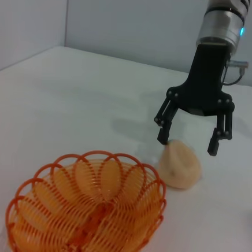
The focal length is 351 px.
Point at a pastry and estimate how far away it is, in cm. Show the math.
Pixel: (180, 164)
Endpoints: (162, 150), (195, 183)
Apparent size = √((195 − 162)² + (183 − 150)²) = 47 px
True size ≈ 6.0 cm
Depth = focal length × true size ÷ apparent size = 351 × 6.0 ÷ 47 = 44.8 cm
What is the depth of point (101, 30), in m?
0.932
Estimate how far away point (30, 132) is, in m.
0.522
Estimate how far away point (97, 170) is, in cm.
40.3
